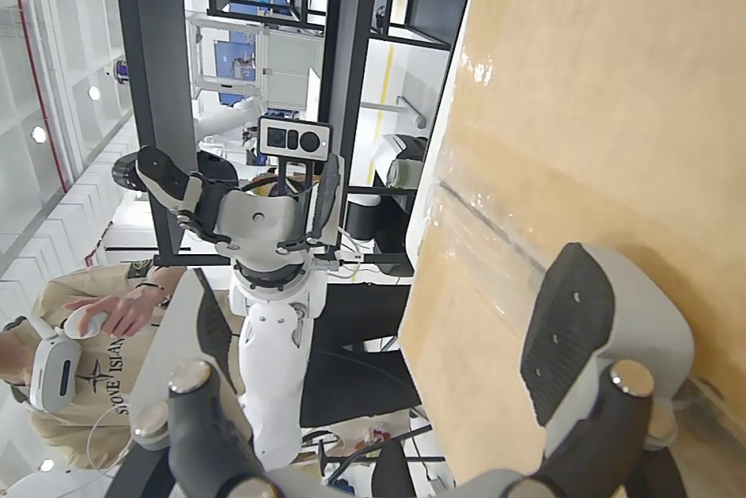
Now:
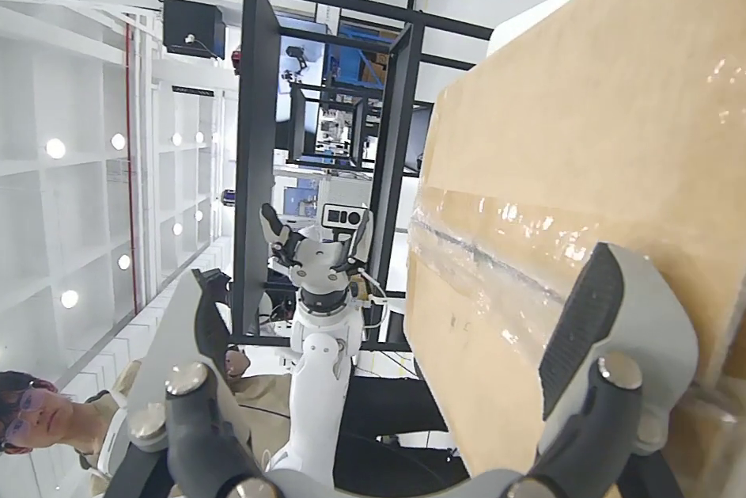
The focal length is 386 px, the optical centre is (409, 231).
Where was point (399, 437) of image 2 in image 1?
[366, 343]
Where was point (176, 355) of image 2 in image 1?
on the gripper
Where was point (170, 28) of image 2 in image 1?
out of view
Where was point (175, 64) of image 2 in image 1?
out of view
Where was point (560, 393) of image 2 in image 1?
on the gripper
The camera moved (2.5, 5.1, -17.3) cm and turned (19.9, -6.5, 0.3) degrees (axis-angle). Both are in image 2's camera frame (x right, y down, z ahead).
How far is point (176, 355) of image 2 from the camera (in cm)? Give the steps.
In image 1: it moves with the camera, so can't triangulate
Depth by eye ~ 8.6 cm
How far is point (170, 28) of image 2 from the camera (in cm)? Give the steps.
In image 1: out of view, so can't triangulate
Depth by eye ~ 318.0 cm
